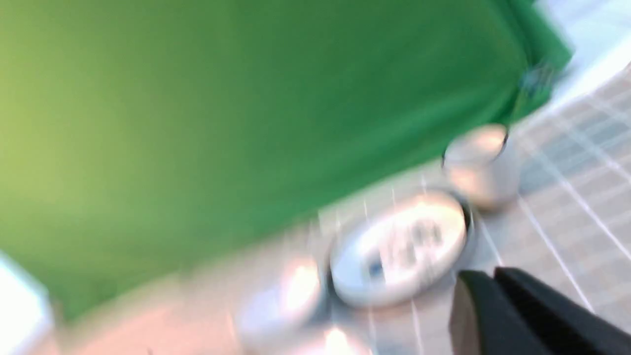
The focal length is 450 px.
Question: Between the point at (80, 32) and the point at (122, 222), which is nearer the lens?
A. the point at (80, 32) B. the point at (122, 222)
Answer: A

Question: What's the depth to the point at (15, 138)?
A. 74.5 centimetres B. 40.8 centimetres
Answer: A

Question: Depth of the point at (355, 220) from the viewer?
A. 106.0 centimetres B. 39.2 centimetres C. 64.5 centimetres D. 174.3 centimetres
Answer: C

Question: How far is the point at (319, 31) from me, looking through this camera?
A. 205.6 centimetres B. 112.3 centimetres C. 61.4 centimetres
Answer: C

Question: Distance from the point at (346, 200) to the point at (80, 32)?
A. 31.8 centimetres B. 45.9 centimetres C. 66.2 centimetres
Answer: B

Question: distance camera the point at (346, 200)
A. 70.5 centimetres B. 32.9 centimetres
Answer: A

